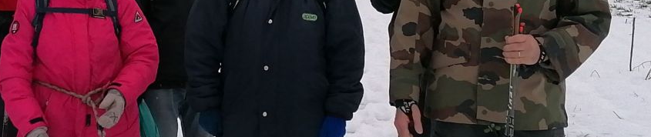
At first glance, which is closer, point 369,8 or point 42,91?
point 42,91

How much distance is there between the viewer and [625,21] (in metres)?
14.0

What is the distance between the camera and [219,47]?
2985mm

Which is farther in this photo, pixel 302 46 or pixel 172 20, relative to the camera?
pixel 172 20

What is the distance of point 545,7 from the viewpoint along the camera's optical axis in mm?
2987

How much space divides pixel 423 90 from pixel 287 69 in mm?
673

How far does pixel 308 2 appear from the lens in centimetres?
300

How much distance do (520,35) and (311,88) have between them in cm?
86

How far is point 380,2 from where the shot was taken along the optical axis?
3.85 metres

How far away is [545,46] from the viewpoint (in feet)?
9.29

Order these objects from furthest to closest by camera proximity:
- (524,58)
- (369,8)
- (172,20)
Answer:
1. (369,8)
2. (172,20)
3. (524,58)

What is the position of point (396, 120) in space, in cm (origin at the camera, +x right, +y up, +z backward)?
(31, -23, -321)

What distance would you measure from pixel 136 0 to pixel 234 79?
0.84 metres

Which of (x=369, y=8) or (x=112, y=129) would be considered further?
(x=369, y=8)

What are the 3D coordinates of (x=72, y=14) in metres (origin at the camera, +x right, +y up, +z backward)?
(-1.15, 0.25, -3.00)

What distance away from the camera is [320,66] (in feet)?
10.00

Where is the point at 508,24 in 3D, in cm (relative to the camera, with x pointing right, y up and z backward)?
(74, 18, -298)

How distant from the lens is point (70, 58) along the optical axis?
9.79 feet

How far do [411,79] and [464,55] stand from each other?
24 cm

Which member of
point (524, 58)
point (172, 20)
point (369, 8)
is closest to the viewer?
point (524, 58)

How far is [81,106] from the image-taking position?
9.95 ft

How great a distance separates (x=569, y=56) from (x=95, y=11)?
200 centimetres

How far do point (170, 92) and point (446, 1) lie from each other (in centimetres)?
151
